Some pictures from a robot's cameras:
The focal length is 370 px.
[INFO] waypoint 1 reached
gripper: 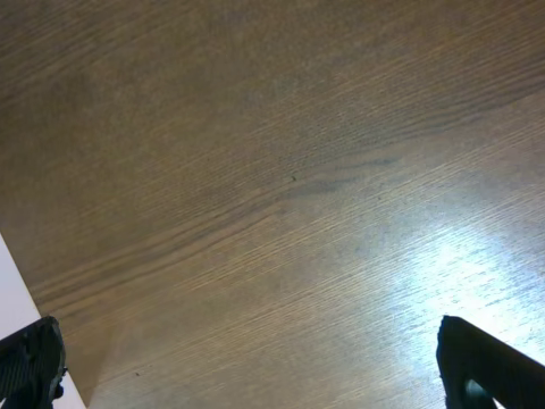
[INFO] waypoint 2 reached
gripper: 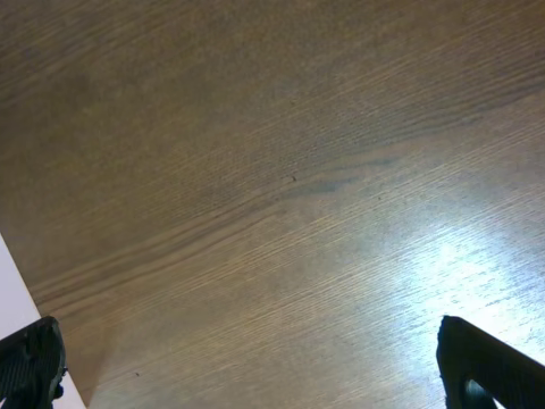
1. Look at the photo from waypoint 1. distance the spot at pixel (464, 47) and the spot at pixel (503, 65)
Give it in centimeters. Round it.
My estimate is 3 cm.
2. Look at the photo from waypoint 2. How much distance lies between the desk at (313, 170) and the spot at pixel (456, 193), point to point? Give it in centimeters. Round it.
I'd say 12 cm.
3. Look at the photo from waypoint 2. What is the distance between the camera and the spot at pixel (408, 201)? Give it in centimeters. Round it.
It's roughly 31 cm from the lens.
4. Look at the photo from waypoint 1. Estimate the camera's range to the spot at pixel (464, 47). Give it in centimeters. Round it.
It's 29 cm away.
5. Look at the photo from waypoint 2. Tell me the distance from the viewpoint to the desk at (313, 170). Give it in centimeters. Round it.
30 cm from the camera.
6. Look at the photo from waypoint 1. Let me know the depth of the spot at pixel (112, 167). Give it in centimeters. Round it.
Around 28 cm.
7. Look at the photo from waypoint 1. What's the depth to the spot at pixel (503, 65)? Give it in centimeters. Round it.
Close to 30 cm.
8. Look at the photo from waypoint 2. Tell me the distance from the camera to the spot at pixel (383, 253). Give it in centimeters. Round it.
That's 31 cm.
